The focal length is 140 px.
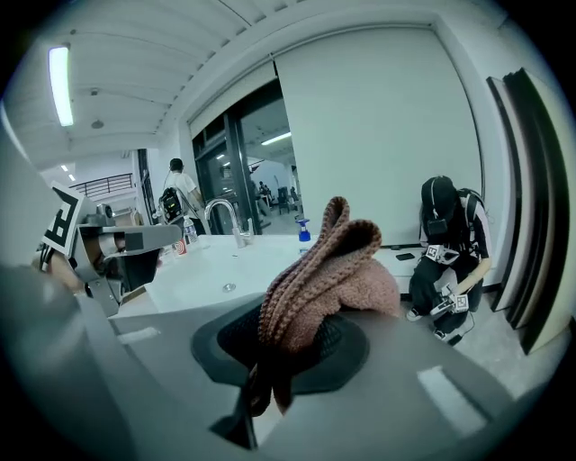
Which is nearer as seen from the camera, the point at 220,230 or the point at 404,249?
the point at 404,249

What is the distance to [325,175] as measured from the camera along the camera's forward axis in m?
1.06

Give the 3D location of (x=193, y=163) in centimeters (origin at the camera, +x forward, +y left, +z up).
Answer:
(182.4, 153.6, 102.8)

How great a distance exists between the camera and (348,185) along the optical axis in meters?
1.01

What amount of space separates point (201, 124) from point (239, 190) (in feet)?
4.31

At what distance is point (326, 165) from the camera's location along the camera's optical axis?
3.393 feet

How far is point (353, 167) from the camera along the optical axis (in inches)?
37.36

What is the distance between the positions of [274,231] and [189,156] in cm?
188.5

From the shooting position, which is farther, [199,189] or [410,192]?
[199,189]

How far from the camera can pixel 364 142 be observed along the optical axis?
0.85 metres

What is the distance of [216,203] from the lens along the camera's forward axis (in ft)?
1.76

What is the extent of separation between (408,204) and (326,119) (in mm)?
938

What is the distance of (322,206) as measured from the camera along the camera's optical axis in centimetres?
115.1

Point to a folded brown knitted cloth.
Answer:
(317, 284)

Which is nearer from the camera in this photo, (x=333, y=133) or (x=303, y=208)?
(x=333, y=133)

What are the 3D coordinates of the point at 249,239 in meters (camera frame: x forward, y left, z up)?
(0.652, 0.188, -0.064)

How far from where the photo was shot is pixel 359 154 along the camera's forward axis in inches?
35.44

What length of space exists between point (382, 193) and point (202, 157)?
7.779ft
